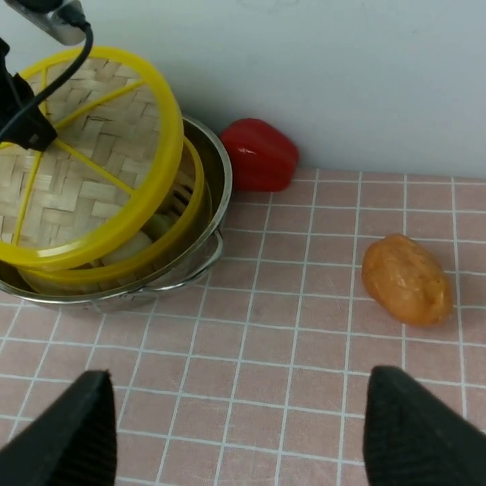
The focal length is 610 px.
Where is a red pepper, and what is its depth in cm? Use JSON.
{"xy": [262, 150], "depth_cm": 65.4}
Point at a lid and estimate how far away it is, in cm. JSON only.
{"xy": [58, 203], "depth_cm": 52.5}
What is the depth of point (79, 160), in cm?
53.5
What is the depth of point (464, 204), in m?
0.642
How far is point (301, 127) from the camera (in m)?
0.679
